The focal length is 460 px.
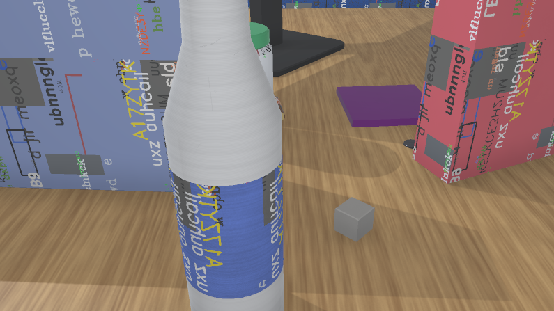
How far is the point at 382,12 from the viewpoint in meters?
1.078

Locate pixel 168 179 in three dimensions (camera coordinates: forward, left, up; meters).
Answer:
(0.414, 0.097, -0.022)

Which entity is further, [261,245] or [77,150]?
[77,150]

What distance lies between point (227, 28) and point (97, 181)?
0.276 metres

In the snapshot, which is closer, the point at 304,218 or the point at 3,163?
the point at 304,218

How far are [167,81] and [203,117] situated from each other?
0.176 m

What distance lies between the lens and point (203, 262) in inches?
9.66

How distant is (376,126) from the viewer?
0.534 m

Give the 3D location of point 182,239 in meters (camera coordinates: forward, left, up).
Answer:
(0.252, 0.052, -0.046)

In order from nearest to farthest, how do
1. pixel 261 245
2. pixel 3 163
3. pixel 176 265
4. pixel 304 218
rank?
1. pixel 261 245
2. pixel 176 265
3. pixel 304 218
4. pixel 3 163

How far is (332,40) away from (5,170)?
22.93 inches

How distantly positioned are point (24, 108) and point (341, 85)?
0.409 m

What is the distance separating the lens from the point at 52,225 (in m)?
0.380

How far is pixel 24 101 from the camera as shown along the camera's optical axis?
38.5 cm

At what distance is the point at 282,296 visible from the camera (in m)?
0.287

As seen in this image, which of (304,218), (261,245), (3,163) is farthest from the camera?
(3,163)

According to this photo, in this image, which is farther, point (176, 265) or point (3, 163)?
point (3, 163)

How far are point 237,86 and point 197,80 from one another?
0.018 m

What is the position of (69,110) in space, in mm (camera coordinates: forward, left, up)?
(386, 174, 38)

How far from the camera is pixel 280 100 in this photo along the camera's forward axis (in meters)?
0.609

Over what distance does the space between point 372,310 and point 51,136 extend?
0.303m

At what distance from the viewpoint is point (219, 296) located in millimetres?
254

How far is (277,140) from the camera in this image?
0.227 m
